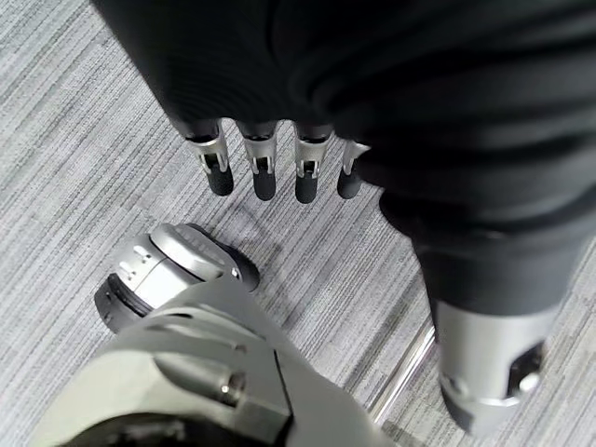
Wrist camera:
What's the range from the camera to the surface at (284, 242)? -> The depth of the surface at (284, 242) is 60.0 centimetres.
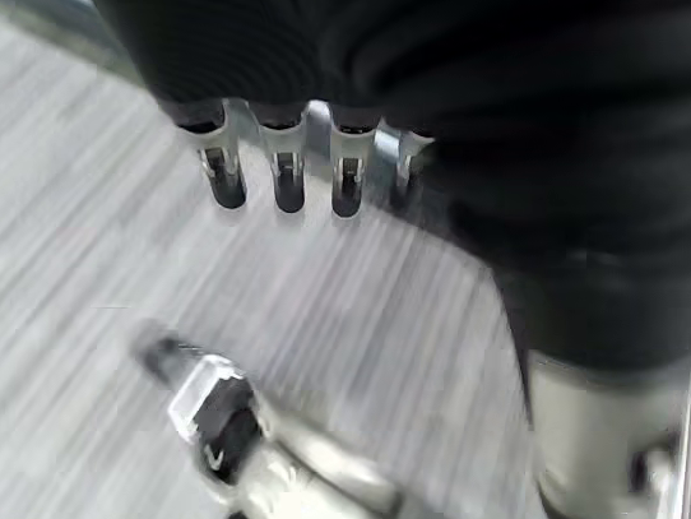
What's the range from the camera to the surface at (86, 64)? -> The depth of the surface at (86, 64) is 66.2 centimetres.
